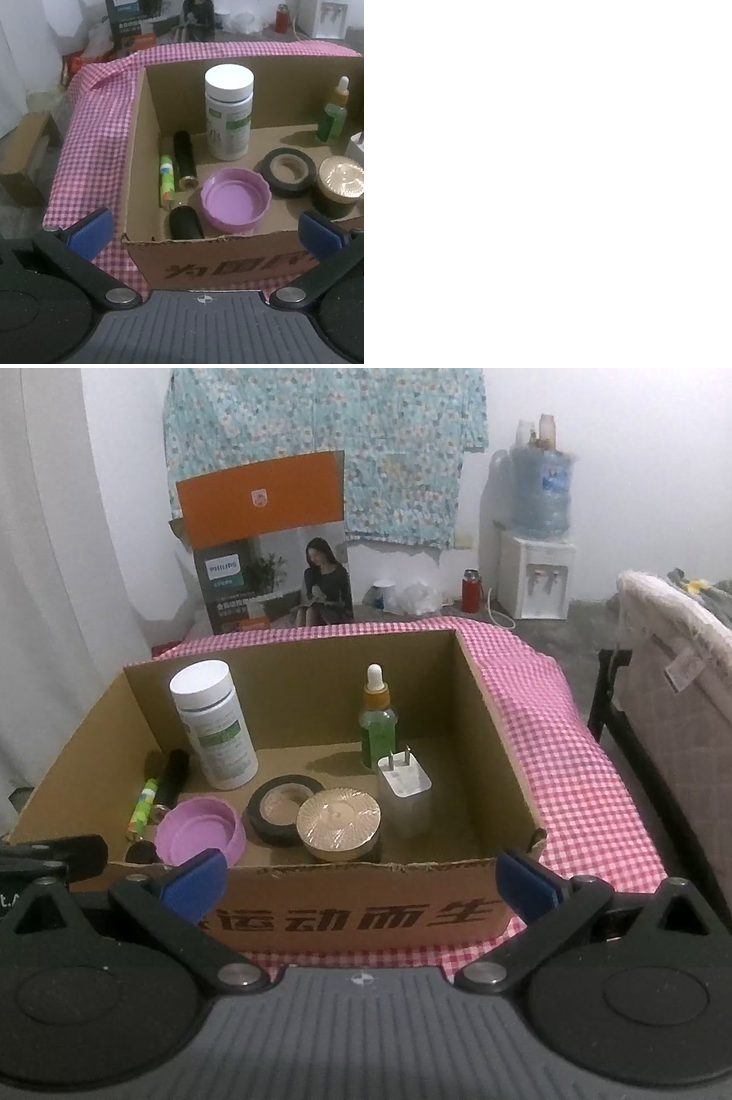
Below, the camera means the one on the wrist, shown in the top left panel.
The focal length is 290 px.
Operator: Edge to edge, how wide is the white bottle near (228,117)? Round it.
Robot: 5 centimetres or so.
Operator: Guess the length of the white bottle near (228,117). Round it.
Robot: It measures roughly 11 centimetres.
